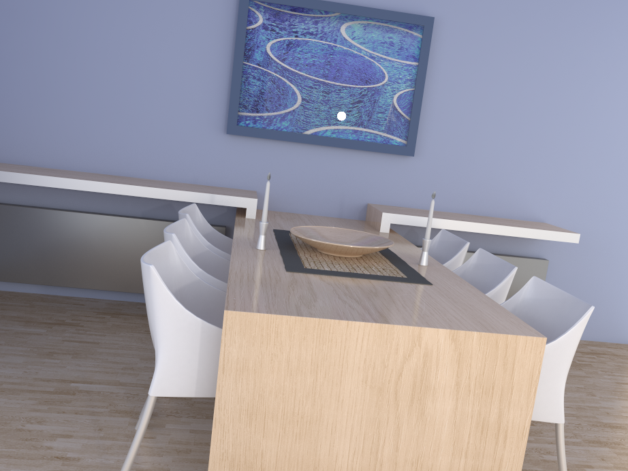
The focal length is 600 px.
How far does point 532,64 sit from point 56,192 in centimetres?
328

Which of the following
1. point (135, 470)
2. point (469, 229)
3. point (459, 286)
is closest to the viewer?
point (135, 470)

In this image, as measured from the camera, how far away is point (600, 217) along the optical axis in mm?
4349

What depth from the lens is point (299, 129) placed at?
12.9 ft

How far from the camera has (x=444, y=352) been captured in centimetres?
186

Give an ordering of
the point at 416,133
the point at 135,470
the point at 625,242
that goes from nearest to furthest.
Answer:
the point at 135,470 < the point at 416,133 < the point at 625,242

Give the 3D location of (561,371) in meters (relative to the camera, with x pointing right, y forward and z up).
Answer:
(0.86, 2.09, -0.47)

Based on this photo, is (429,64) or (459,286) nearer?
(459,286)

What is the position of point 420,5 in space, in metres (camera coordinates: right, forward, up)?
(0.70, 3.95, 1.50)

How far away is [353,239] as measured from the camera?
9.90 feet

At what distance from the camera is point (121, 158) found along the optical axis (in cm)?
391

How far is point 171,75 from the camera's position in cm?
386

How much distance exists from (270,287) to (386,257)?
94cm

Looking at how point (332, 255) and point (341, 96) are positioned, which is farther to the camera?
point (341, 96)

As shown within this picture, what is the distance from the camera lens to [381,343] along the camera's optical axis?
6.01 ft

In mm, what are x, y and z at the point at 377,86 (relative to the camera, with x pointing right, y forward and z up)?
(411, 3942, 976)

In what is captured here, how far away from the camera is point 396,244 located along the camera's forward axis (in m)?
3.32

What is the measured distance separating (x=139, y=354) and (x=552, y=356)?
2082mm

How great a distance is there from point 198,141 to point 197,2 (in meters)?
0.87

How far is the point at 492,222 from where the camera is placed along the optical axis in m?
3.92

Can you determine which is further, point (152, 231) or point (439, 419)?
point (152, 231)

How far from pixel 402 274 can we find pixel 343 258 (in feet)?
1.00

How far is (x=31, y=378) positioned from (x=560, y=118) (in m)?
3.63
